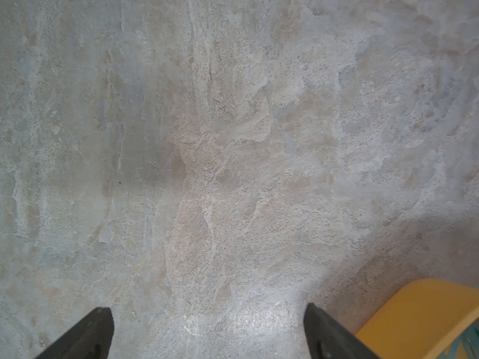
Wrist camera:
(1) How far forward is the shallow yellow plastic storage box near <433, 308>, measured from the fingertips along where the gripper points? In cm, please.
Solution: Approximately 4.3 cm.
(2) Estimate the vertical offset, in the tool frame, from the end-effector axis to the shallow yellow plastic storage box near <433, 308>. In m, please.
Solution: The gripper's vertical error to the shallow yellow plastic storage box near <433, 308>, expressed in its own frame, is 0.057 m down.
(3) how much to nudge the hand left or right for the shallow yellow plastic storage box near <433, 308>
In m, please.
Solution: Roughly 0.170 m right for the shallow yellow plastic storage box near <433, 308>.
